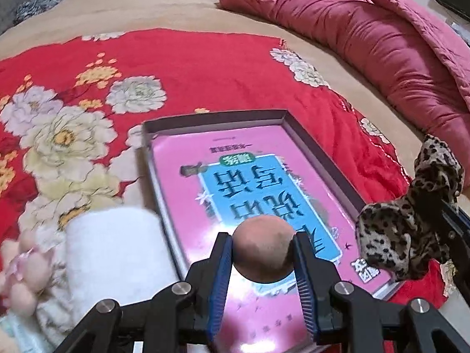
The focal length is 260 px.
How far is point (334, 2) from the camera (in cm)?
77.5
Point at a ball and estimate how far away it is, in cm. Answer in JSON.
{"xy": [262, 250], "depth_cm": 11.5}
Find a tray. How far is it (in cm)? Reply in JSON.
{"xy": [224, 119], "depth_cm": 35.7}
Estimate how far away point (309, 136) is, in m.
0.368
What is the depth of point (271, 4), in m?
0.878
